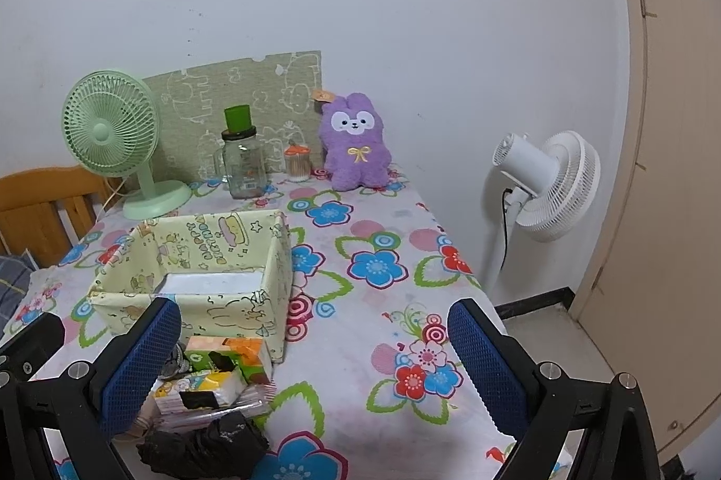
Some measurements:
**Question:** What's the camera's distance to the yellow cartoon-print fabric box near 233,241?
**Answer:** 39.8 cm.

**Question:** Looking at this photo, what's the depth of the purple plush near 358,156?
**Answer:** 63.0 cm.

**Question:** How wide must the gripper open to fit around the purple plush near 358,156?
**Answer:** 12.2 cm.

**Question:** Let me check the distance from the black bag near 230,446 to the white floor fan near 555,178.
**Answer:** 78.4 cm.

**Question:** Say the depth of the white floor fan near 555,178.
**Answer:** 59.0 cm.

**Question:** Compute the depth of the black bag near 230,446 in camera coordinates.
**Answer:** 18.6 cm.

